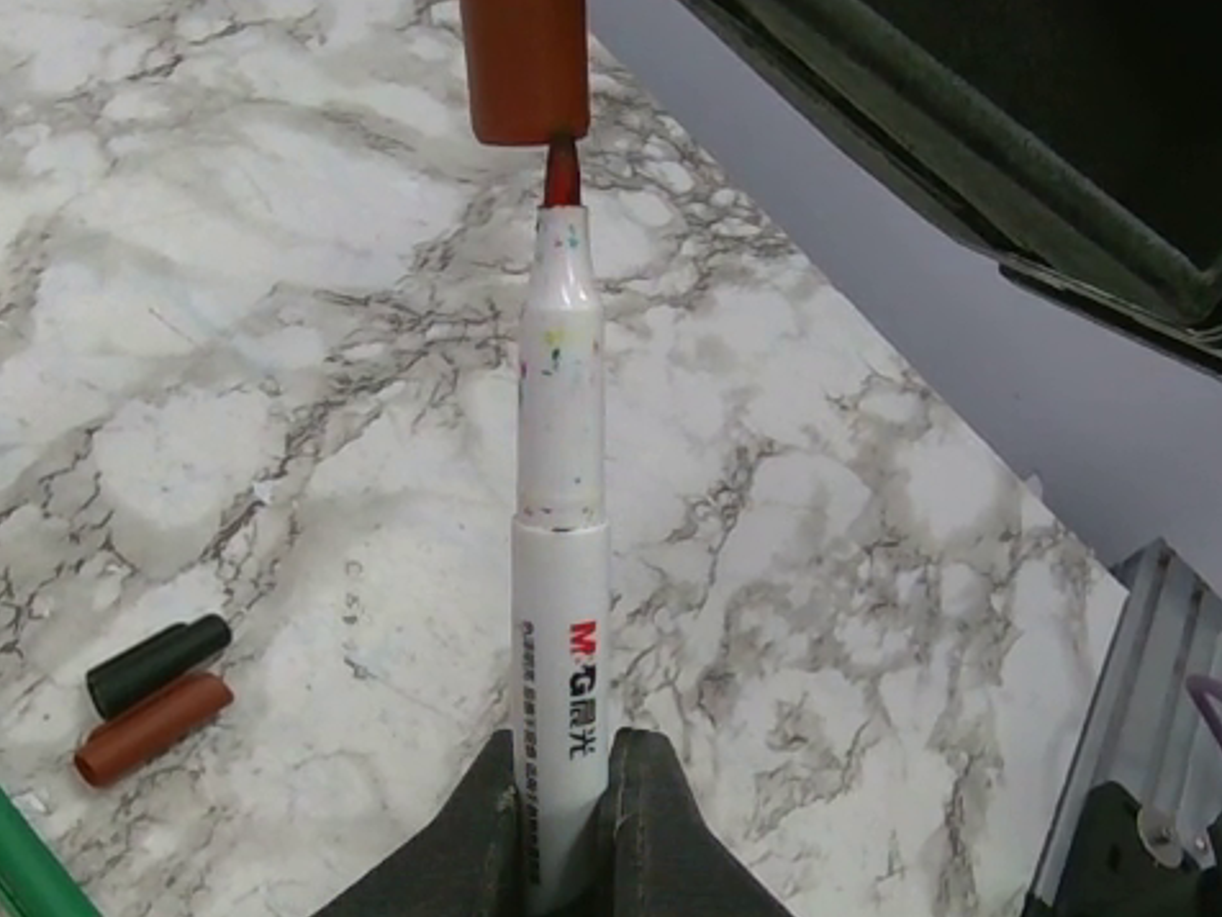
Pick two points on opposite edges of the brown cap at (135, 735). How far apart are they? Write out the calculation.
Actual size ≈ 4.2 cm
Edge pixels: (77, 771), (224, 682)
Apparent size = √((224 - 77)² + (771 - 682)²) = 172 px
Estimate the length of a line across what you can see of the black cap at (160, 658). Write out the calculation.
Actual size ≈ 4.1 cm
Edge pixels: (93, 700), (225, 620)
Apparent size = √((225 - 93)² + (700 - 620)²) = 154 px
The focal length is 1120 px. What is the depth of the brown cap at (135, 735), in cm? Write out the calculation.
Distance from the camera = focal length × actual size / apparent size = 1120 × 4.2 / 172 = 27.3 cm
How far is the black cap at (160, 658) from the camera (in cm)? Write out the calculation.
Distance from the camera = focal length × actual size / apparent size = 1120 × 4.1 / 154 = 29.8 cm
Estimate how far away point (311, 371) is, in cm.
38.7
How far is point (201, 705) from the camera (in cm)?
29.6
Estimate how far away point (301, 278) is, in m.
0.405
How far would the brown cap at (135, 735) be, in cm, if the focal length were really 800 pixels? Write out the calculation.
Distance from the camera = focal length × actual size / apparent size = 800 × 4.2 / 172 = 19.5 cm
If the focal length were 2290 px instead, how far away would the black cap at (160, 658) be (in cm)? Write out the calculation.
Distance from the camera = focal length × actual size / apparent size = 2290 × 4.1 / 154 = 61.0 cm
